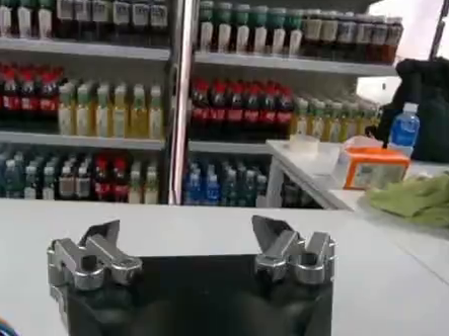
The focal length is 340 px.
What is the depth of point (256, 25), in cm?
133.6
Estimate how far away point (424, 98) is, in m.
1.155
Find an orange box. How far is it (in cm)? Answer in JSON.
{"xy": [371, 167], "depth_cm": 80.8}
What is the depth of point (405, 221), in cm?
67.4
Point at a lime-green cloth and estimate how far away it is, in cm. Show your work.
Pixel: (421, 199)
Edges: (409, 178), (414, 222)
Size in pixels = √((414 − 409)² + (222 − 178)²) = 44 px
Actual size ≈ 9.2 cm
Distance = focal length × actual size ÷ size in pixels = 340 × 9.2 ÷ 44 = 71.1 cm
